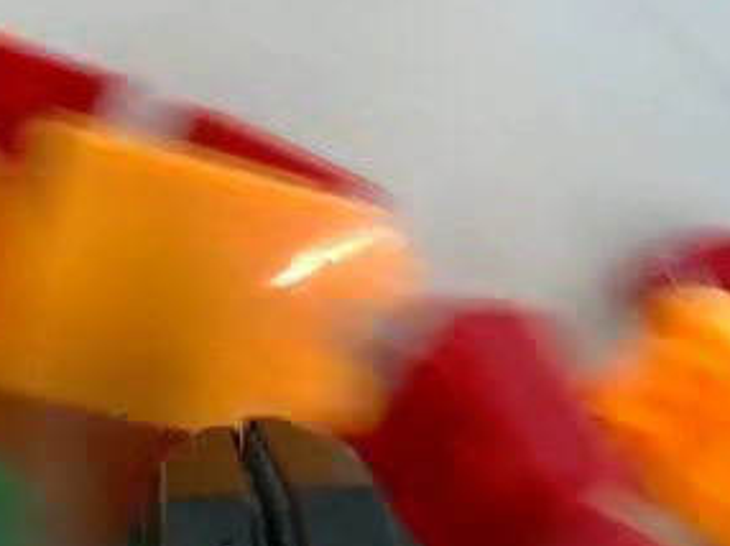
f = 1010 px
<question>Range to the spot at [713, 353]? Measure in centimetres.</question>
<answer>Around 17.9 cm.</answer>
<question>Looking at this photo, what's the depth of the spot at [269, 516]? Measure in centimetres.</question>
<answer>Around 7.3 cm.</answer>
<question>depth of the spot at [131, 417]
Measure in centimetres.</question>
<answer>Around 12.5 cm.</answer>
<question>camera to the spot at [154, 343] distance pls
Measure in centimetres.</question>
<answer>Around 12.5 cm.</answer>
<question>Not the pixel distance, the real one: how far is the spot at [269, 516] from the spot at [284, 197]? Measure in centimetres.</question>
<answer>Around 6.5 cm.</answer>
